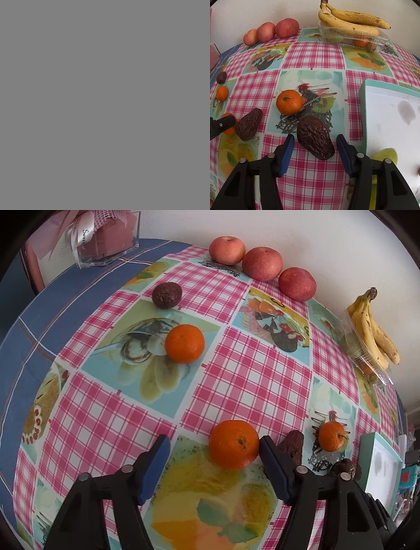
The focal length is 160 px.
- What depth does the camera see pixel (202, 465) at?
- 12.2 cm.
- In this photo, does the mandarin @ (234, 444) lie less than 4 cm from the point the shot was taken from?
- No.
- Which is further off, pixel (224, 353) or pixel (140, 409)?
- Pixel (224, 353).
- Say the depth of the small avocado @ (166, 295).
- 14.2 cm.
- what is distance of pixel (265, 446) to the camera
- 9.3 cm.
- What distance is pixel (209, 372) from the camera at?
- 15.0 cm.
